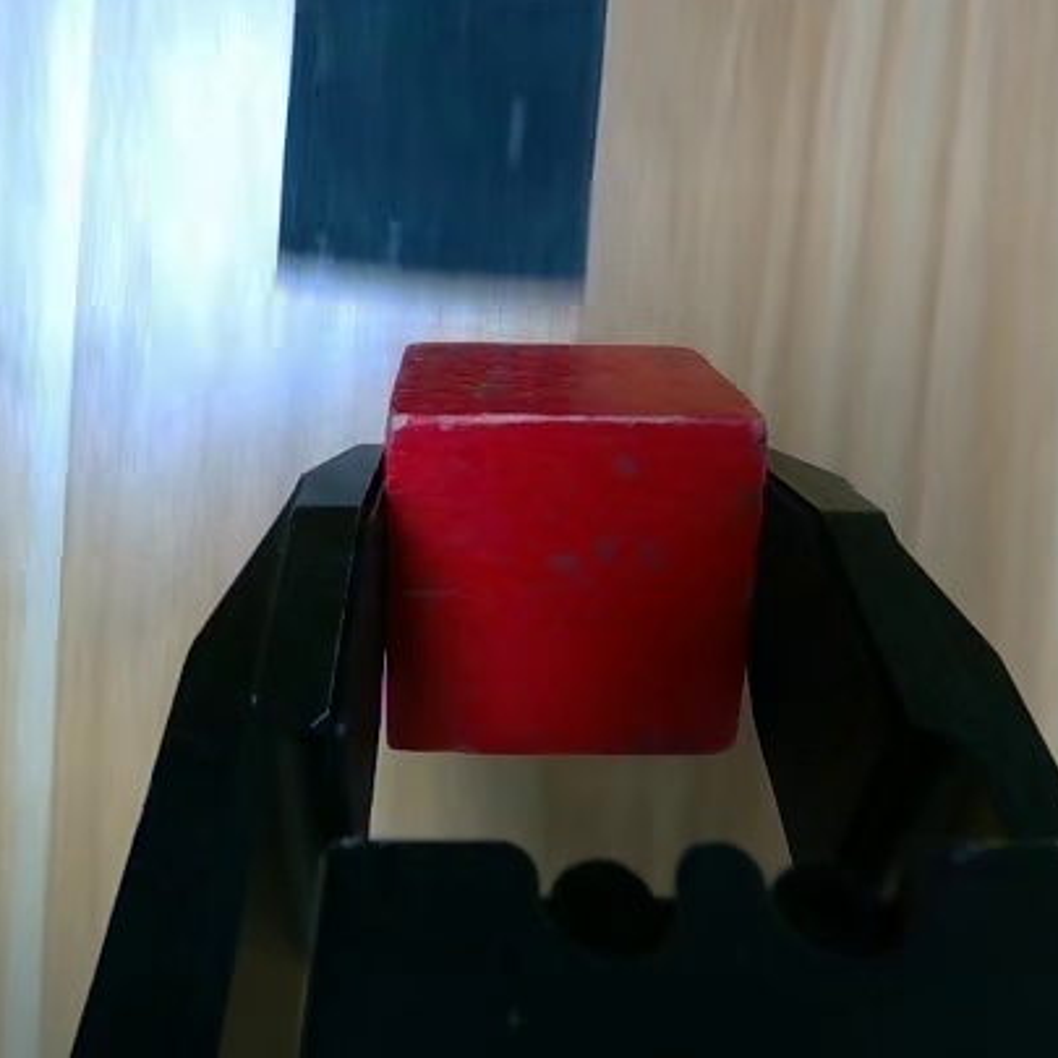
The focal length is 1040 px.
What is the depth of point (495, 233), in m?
0.15
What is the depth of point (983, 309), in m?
0.15
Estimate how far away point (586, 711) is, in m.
0.11
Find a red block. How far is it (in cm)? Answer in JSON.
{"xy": [576, 489], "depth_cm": 10.4}
